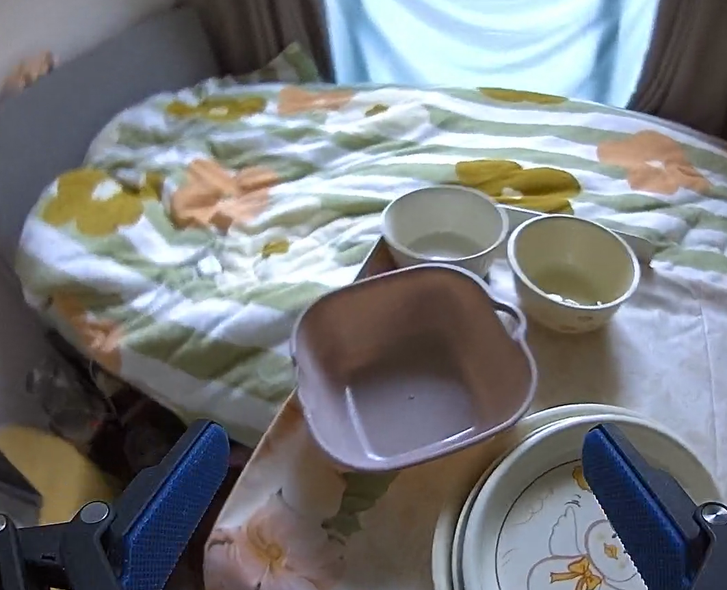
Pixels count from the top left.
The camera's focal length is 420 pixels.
Please report the distance between the lens and the point at (346, 165).
1) 48.7 centimetres
2) 90.3 centimetres
2)
Of the point at (91, 233) and the point at (399, 65), which is a longer way from the camera?
1) the point at (91, 233)
2) the point at (399, 65)
2)
Can you tell how far the point at (478, 514) is from the camera?
1) 9.2 centimetres
2) 20.2 centimetres
2)
what is distance of the point at (499, 177) to the camera
1) 78.2 centimetres
2) 150.6 centimetres
3) 290.0 centimetres
1)
Can you tell me which is farther away, the point at (147, 128) or the point at (89, 286)?
1) the point at (147, 128)
2) the point at (89, 286)
1)
How much is the distance from the point at (147, 128) to the point at (399, 65)?
1) 166.9 centimetres
2) 90.8 centimetres
2)
In three-dimensional space, how far apart are the point at (478, 514) and the point at (499, 177)?
1) 71.2 centimetres
2) 278.6 centimetres
3) 140.8 centimetres
1)
